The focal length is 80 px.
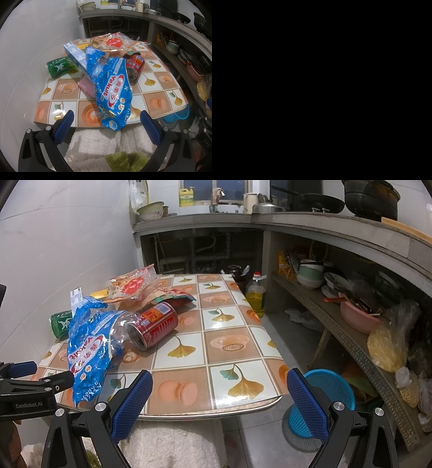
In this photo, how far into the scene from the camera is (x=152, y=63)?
1.118 feet

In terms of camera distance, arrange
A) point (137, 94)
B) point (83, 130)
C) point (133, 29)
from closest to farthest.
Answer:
point (83, 130) < point (137, 94) < point (133, 29)

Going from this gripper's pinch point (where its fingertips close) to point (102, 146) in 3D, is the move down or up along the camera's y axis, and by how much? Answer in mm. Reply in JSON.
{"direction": "down", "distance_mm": 108}

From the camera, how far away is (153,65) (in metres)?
0.326

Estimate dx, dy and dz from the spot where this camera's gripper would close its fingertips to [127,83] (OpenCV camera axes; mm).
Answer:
(50, -47, 52)

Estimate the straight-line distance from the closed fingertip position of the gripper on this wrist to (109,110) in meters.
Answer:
0.017

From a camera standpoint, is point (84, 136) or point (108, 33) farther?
point (108, 33)

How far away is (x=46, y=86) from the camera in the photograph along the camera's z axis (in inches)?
10.52

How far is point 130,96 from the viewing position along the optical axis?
17.4 cm

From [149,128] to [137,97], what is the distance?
16.2cm

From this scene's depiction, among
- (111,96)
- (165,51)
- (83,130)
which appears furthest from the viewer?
(165,51)

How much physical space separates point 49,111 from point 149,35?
1.320m

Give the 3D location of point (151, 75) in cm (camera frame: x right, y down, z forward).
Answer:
(18.0, -5.6, 28.8)

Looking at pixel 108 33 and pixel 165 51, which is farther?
pixel 108 33

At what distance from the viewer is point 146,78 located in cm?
27.7

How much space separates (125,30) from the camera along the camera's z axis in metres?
1.173

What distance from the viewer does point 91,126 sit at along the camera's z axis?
0.607ft

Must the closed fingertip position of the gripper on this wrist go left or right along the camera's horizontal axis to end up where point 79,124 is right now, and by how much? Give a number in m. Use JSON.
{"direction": "left", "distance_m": 0.068}

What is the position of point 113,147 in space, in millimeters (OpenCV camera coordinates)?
(19, 149, 169)

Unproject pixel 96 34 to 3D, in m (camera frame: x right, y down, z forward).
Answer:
(-0.203, -1.105, 1.376)

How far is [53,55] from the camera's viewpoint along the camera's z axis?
37.4cm

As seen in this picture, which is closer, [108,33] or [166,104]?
[166,104]

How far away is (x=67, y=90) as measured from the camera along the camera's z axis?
0.252 meters

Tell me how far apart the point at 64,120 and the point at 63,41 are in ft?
2.075

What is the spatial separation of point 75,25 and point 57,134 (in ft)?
3.472

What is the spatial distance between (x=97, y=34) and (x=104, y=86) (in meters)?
1.641

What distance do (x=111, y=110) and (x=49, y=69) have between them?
0.263 m
